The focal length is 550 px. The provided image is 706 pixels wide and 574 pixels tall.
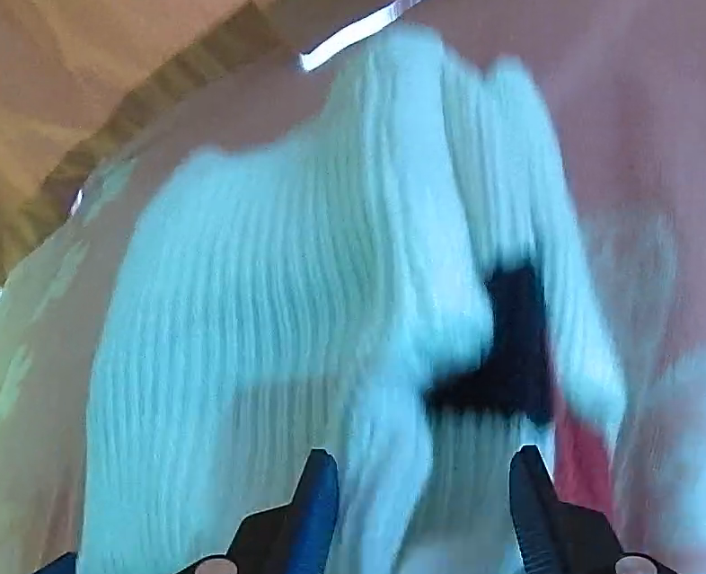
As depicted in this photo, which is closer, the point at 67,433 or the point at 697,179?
the point at 697,179

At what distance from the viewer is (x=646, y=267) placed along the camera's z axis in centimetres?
19.5

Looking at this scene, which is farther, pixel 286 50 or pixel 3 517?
pixel 286 50

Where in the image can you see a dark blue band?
(508, 344)

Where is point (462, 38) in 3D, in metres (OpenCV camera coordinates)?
(0.075, -0.183, 0.371)

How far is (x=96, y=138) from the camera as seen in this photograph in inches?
25.70

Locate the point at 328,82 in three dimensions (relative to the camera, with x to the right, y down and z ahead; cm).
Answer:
(-2.4, -17.7, 45.6)

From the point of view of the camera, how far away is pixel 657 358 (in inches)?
6.73

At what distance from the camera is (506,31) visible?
1.129 ft

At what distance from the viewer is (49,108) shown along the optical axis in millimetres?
601

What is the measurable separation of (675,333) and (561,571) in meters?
0.131

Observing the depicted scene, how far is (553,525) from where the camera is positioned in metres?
0.085

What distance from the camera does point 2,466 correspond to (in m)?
0.463

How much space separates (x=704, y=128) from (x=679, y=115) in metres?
0.017

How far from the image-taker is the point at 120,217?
581mm

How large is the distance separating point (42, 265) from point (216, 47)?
0.384 meters

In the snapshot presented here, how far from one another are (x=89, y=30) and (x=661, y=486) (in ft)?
2.174

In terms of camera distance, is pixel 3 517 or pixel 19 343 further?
pixel 19 343
